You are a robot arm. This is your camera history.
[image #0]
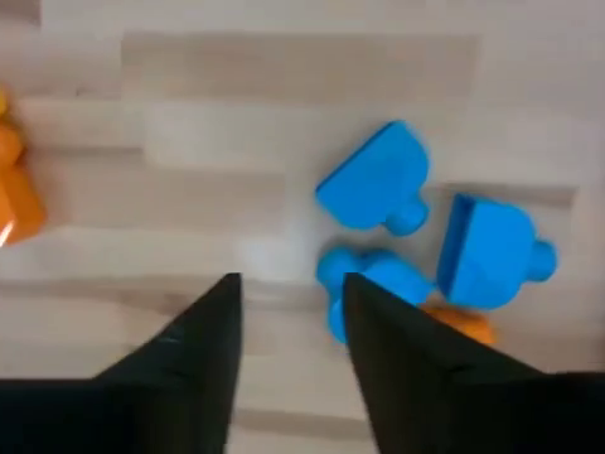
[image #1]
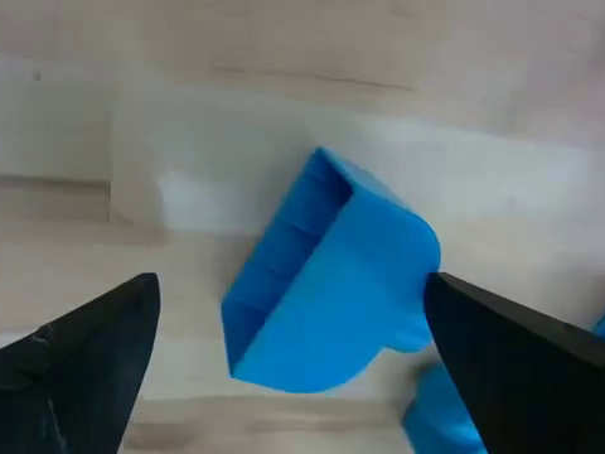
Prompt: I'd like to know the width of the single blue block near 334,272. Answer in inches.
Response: About 2.2 inches

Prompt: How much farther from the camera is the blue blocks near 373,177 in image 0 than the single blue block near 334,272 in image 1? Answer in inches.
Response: 5.2 inches

